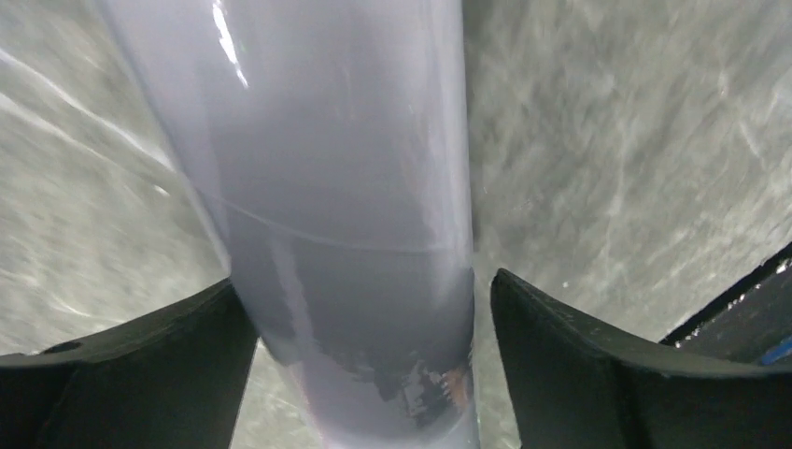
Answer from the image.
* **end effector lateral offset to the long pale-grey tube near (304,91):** 16 mm left
